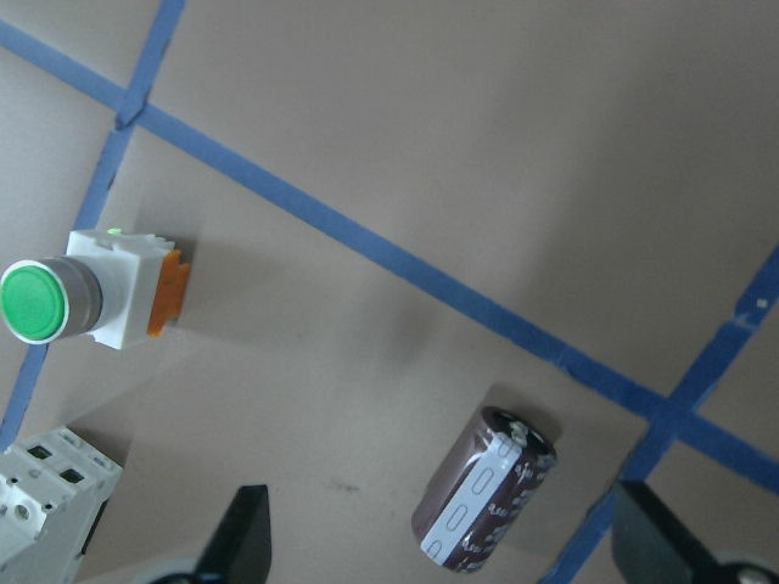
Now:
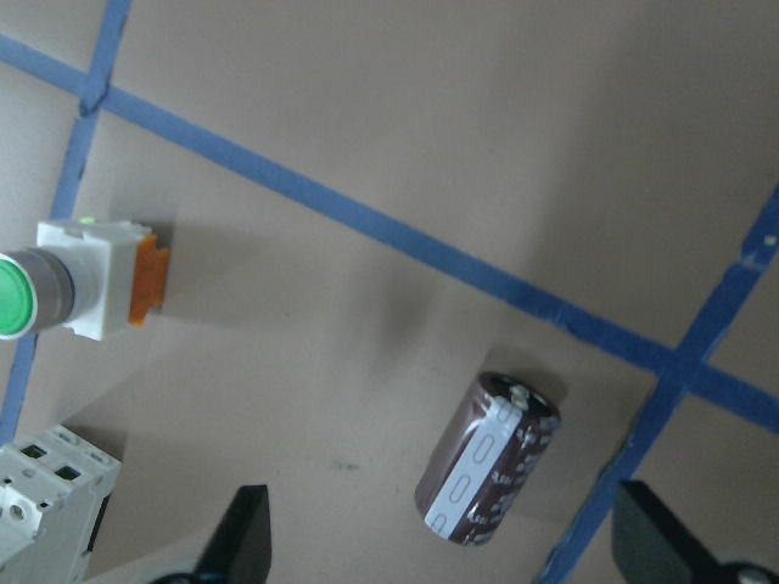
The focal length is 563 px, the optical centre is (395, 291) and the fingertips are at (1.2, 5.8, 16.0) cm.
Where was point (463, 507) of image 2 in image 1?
[458, 536]
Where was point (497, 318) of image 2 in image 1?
[500, 355]
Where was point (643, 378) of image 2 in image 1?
[635, 423]
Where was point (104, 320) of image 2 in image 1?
[125, 330]
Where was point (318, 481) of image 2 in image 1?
[316, 500]
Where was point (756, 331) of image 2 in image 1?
[744, 387]
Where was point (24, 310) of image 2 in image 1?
[56, 317]
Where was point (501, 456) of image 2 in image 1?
[499, 489]
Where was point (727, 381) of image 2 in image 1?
[713, 431]
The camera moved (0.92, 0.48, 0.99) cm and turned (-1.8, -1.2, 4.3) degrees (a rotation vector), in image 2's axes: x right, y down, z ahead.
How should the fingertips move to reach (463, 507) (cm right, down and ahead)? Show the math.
Match in image 1: (458, 536)
Lens distortion: small
With the camera's turn undone = (458, 536) rotated by (1.8, 1.2, -4.3) degrees = (486, 510)
Disparity in x = 486 - 463 = 23 px
Pixels from centre = 486 - 395 = 91 px
Depth = (focal length * move right - pixels from centre * move ahead) / disparity = (563 * 0.92 - 91 * 0.99) / 23 = (517.96 - 90.09) / 23 = 427.87 / 23 = 18.6 cm
Right of the camera = (x - centre x) * depth / focal length = (463 - 395) * 18.6 / 563 = 2.2 cm
Down from the camera = (y - centre y) * depth / focal length = (507 - 291) * 18.6 / 563 = 7.1 cm
Offset = (right, down, depth) - fingertips = (2.2, 7.1, 18.6) - (1.2, 5.8, 16.0) = (1.0, 1.3, 2.6) cm
Between the fingers? no
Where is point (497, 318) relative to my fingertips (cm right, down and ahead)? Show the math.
Match in image 1: (500, 355)
Lens distortion: small
With the camera's turn undone = (500, 355) rotated by (1.8, 1.2, -4.3) degrees = (516, 329)
Disparity in x = 516 - 497 = 19 px
Pixels from centre = 516 - 395 = 121 px
Depth = (focal length * move right - pixels from centre * move ahead) / disparity = (563 * 0.92 - 121 * 0.99) / 19 = (517.96 - 119.79) / 19 = 398.17 / 19 = 21.0 cm
Right of the camera = (x - centre x) * depth / focal length = (497 - 395) * 21.0 / 563 = 3.8 cm
Down from the camera = (y - centre y) * depth / focal length = (318 - 291) * 21.0 / 563 = 1.0 cm
Offset = (right, down, depth) - fingertips = (3.8, 1.0, 21.0) - (1.2, 5.8, 16.0) = (2.6, -4.8, 5.0) cm
Between the fingers? no
